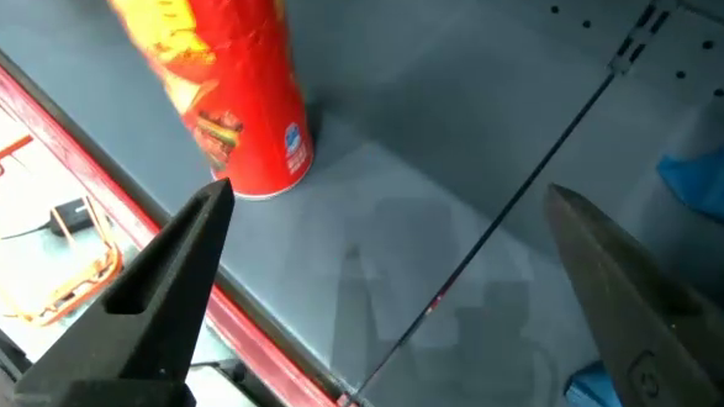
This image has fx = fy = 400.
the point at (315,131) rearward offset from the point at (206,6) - 0.150 meters
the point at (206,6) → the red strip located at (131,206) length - 0.167 meters
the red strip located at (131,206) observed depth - 0.256 meters
